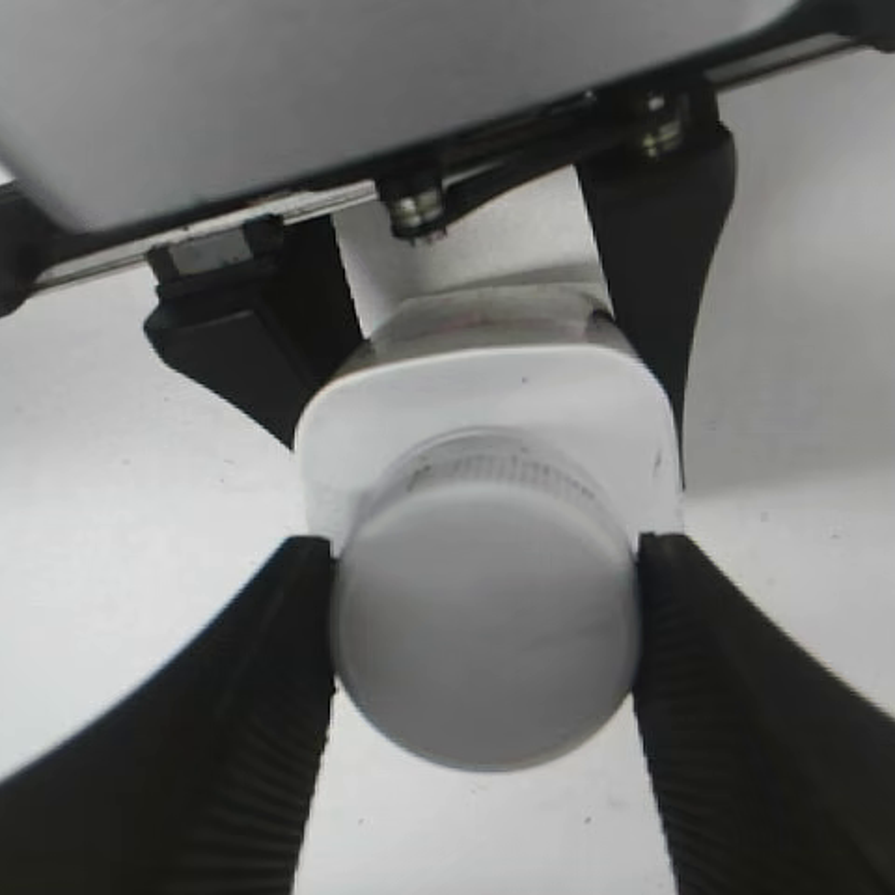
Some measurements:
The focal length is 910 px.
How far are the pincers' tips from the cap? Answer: Distance is 1.4 centimetres.
